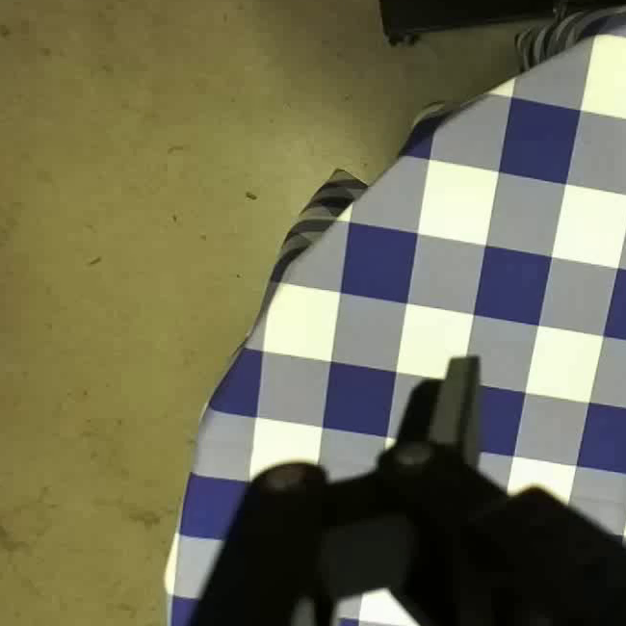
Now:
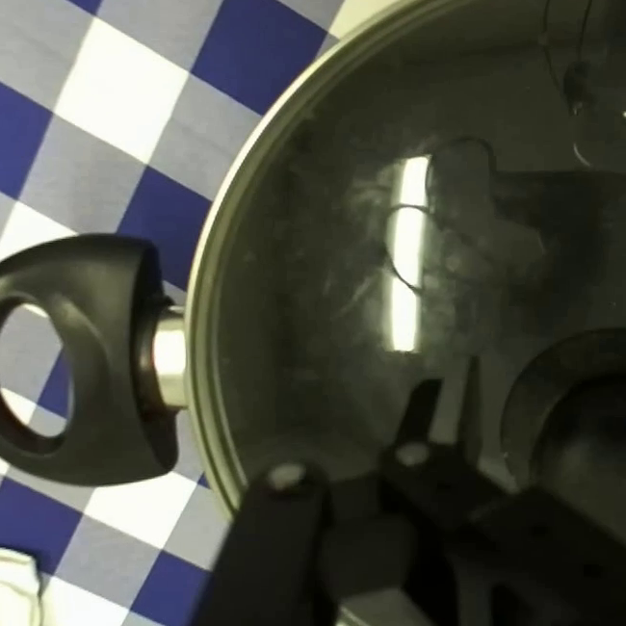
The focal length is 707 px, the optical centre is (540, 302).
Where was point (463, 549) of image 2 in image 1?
on the gripper
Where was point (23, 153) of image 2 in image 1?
hidden
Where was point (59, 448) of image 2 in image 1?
out of view
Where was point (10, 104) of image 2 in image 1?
hidden
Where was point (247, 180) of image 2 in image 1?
out of view
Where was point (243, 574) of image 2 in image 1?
on the gripper
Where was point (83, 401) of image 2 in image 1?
out of view
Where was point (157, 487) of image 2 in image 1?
out of view
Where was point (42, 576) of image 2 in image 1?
out of view
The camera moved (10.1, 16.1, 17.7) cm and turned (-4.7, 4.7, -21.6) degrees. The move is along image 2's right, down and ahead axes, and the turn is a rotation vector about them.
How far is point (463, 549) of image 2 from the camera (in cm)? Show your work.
Match in image 1: it moves with the camera, so can't triangulate
Depth by eye: about 9.6 cm
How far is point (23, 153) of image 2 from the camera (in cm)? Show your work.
Match in image 1: hidden, so can't triangulate
Depth by eye: about 29.6 cm
